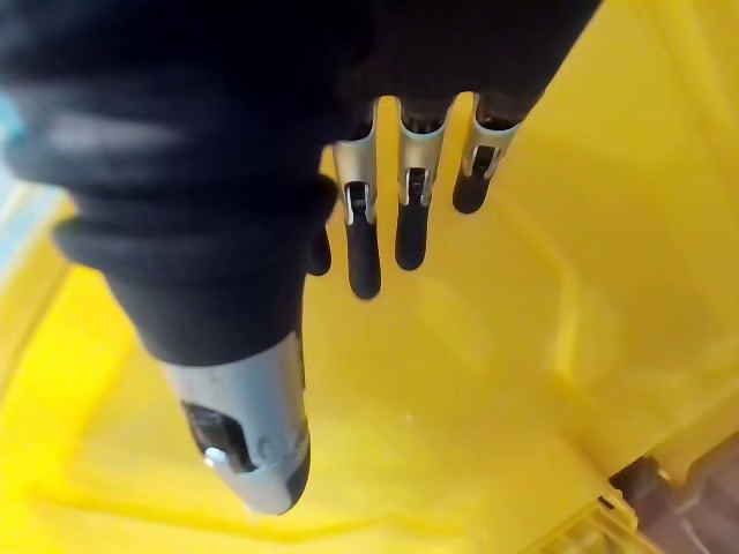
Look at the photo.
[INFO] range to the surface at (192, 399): 70 mm
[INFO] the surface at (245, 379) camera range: 70 mm
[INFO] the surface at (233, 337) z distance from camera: 65 mm
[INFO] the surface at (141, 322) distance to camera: 63 mm
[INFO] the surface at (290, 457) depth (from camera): 85 mm
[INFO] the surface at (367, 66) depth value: 65 mm
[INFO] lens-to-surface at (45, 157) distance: 48 mm
